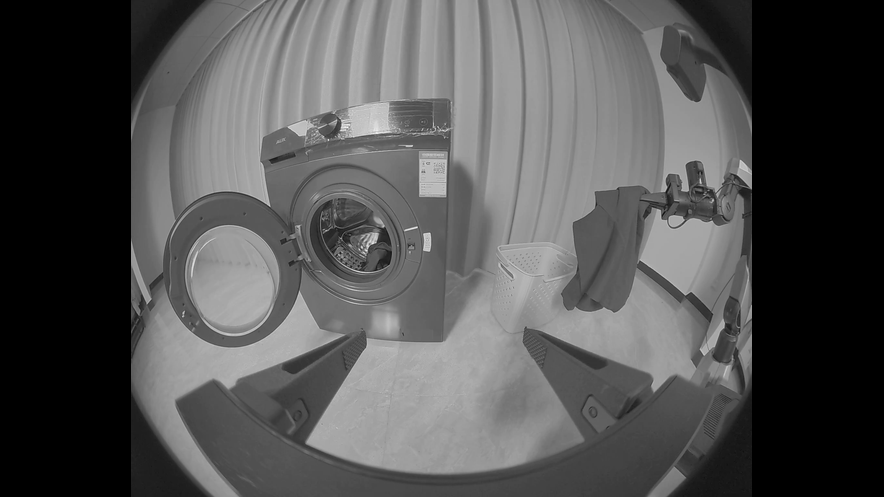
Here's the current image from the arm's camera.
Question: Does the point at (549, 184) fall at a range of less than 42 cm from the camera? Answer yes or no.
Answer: No.

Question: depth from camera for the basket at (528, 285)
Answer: ~56.8 cm.

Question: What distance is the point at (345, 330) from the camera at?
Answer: ~63.4 cm.

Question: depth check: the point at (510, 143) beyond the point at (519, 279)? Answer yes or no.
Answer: Yes.

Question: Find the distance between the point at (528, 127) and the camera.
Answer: ~77.7 cm.

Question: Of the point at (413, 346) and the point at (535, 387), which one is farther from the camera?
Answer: The point at (413, 346).

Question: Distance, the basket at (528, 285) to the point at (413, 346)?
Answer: ~52.9 cm.

